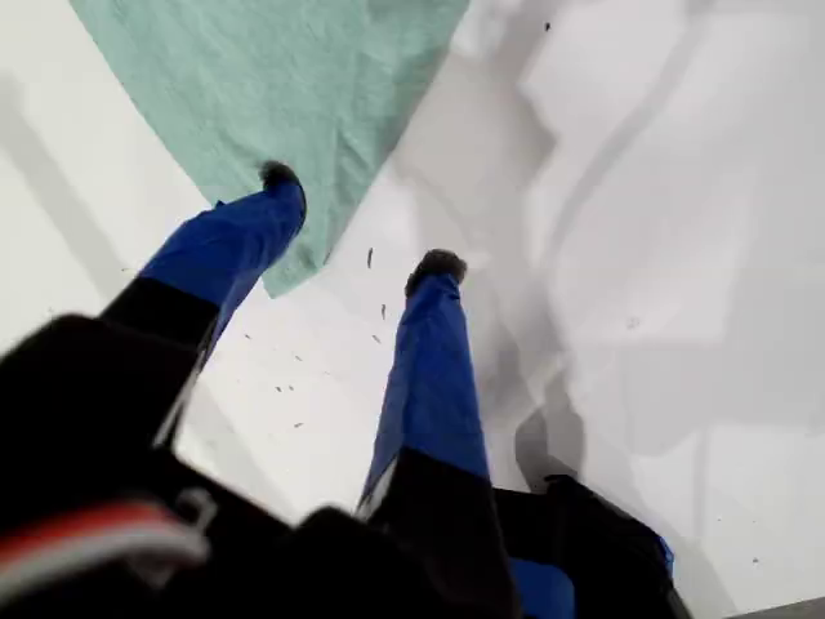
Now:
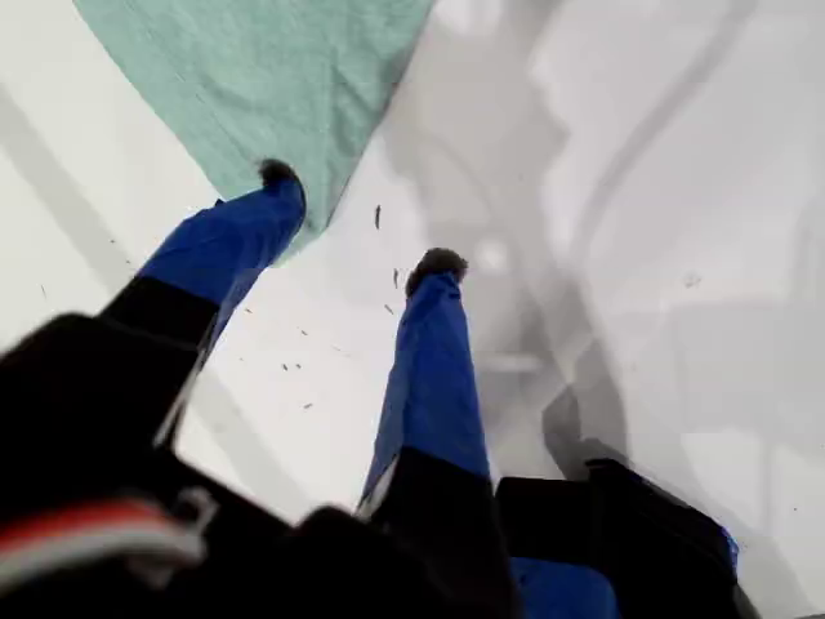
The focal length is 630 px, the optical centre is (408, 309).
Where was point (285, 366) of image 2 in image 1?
[279, 389]
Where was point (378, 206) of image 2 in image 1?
[371, 249]
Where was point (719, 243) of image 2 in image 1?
[660, 292]
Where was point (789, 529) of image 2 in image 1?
[718, 537]
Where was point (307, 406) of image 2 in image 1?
[298, 425]
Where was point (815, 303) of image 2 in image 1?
[737, 345]
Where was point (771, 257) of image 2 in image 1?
[702, 305]
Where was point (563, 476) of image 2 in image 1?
[529, 489]
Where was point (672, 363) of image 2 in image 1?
[621, 391]
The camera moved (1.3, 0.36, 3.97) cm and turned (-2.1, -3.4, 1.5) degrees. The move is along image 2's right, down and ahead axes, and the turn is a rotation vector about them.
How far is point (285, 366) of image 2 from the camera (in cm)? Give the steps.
Match in image 1: (279, 389)
Lens distortion: small
With the camera's turn undone = (279, 389) rotated by (2.1, 3.4, -1.5) degrees = (320, 368)
Disparity in x = 320 - 285 = 35 px
Pixels from centre = 320 - 408 = -88 px
Depth = (focal length · move right - pixels from centre · move ahead) / disparity = (630 · 1.3 - (-88) · 3.97) / 35 = (819 - (-349.36)) / 35 = 1168.36 / 35 = 33.4 cm
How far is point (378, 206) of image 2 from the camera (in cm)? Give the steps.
Match in image 1: (371, 249)
Lens distortion: small
With the camera's turn undone = (371, 249) rotated by (2.1, 3.4, -1.5) degrees = (406, 226)
Disparity in x = 406 - 378 = 28 px
Pixels from centre = 406 - 408 = -2 px
Depth = (focal length · move right - pixels from centre · move ahead) / disparity = (630 · 1.3 - (-2) · 3.97) / 28 = (819 - (-7.94)) / 28 = 826.94 / 28 = 29.5 cm
